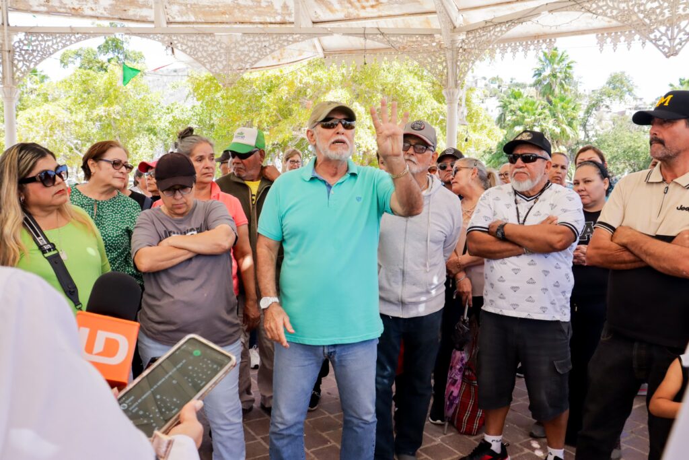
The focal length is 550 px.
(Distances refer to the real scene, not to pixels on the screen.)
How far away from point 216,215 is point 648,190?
2.52 meters

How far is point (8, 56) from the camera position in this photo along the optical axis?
900 cm

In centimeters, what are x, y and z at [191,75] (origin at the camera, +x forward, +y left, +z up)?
(2173, 603, 607)

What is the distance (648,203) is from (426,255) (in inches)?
53.0

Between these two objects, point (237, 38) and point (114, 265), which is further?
point (237, 38)

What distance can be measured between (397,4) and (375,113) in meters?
7.14

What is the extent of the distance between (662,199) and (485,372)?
158cm

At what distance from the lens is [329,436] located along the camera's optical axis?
4.27 metres

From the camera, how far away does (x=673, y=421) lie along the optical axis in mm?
2652

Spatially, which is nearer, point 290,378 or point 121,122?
point 290,378

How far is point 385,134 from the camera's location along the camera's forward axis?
2744 mm

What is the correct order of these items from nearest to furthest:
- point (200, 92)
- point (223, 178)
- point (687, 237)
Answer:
1. point (687, 237)
2. point (223, 178)
3. point (200, 92)

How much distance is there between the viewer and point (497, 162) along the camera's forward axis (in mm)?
46344

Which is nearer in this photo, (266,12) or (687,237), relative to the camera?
(687,237)

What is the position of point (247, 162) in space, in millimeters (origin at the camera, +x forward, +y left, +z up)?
(4871, 852, 594)

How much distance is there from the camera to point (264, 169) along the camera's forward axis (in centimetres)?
502

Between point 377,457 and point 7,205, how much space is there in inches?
108

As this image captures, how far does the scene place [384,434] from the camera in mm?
3717

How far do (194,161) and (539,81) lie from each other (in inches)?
2372

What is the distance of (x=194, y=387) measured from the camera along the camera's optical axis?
1570 mm

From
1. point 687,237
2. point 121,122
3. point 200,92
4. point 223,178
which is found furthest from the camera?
point 121,122

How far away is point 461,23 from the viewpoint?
30.0ft

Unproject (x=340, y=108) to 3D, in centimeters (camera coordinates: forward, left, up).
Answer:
(310, 2, 68)
